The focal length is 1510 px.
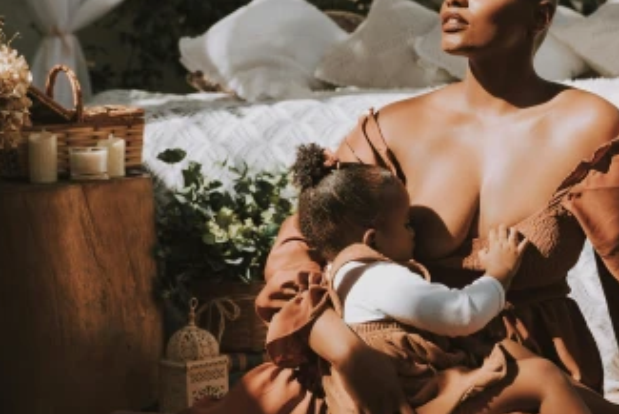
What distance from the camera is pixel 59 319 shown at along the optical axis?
3.54 m

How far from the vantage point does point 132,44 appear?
19.7ft

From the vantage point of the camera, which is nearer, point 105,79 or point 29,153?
point 29,153

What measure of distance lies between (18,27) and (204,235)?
2.53m

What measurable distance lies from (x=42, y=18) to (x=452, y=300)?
2288mm

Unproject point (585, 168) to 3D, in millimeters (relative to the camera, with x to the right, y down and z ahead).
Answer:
(527, -73, 2872)

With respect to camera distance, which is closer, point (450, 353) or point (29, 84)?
point (450, 353)

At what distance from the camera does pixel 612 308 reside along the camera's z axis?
3104mm

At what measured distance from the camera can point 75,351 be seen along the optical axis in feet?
11.6

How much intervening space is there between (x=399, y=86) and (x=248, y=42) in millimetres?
514

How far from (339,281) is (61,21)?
2.09m

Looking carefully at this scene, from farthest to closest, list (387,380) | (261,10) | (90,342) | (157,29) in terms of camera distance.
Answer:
(157,29), (261,10), (90,342), (387,380)

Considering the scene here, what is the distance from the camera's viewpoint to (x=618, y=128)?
9.53ft

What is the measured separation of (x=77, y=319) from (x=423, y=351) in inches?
43.6

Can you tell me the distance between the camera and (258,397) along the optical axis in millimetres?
2859

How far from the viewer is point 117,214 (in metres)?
3.65

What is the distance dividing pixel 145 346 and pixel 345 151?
0.95m

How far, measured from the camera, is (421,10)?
4.87 metres

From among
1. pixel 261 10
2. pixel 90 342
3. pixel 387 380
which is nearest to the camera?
pixel 387 380

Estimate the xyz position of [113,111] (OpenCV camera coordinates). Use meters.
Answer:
(-0.49, -0.24, 3.83)

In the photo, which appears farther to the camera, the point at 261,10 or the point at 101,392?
the point at 261,10

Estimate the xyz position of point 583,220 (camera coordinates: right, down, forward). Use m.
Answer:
(0.52, 0.03, 2.87)

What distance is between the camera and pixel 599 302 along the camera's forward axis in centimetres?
396
